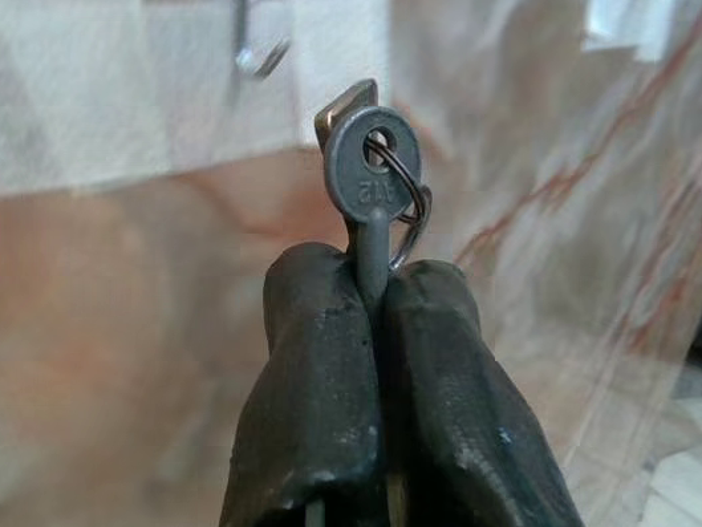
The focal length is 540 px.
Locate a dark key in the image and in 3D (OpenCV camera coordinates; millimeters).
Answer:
(372, 175), at (3, -14, 86)

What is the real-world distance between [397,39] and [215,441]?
0.123 meters

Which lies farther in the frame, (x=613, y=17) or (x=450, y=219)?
(x=613, y=17)

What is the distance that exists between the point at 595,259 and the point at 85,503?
293mm

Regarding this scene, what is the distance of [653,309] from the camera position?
1.602ft

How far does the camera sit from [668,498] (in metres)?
1.061

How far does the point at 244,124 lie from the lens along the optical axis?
12.1 cm

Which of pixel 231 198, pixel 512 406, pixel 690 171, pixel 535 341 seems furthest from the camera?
pixel 690 171

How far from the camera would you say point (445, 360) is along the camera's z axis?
66mm

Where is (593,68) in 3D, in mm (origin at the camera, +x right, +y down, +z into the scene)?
(103, -83, 230)

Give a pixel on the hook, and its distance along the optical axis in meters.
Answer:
[244,16], 0.110 meters

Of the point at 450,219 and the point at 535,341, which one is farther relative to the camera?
the point at 535,341

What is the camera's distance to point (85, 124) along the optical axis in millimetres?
98

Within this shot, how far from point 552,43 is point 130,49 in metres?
0.160

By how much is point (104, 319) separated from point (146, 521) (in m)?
0.065

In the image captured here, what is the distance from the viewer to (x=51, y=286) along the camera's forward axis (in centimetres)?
10.4

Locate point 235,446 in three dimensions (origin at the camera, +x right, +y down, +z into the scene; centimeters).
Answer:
(-1.4, 2.2, 6.3)

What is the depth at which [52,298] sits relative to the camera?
4.13 inches

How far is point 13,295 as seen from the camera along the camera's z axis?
3.93 inches
